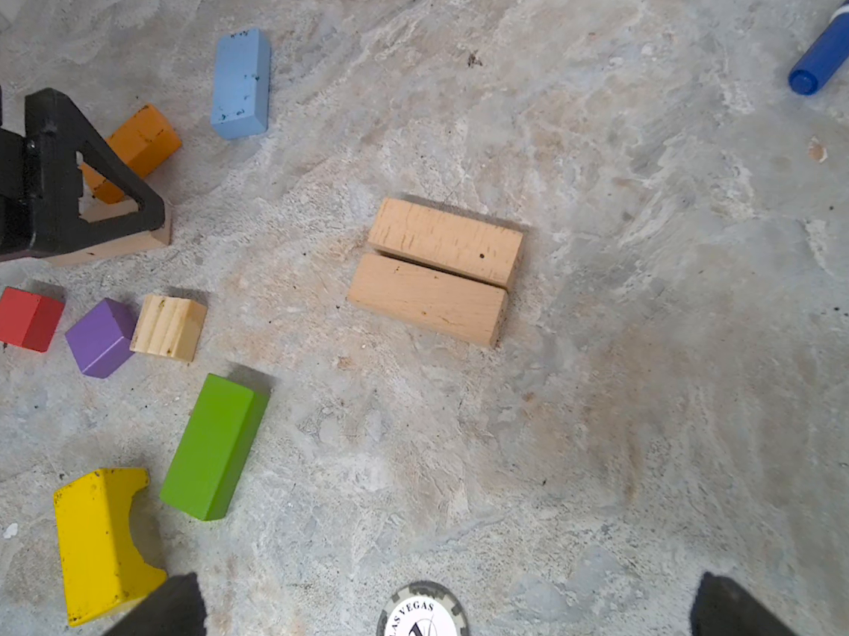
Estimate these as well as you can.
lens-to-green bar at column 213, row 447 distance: 24.3 centimetres
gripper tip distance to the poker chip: 14.0 centimetres
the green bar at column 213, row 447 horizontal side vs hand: left
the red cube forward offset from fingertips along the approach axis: 20.2 centimetres
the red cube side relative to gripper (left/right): left
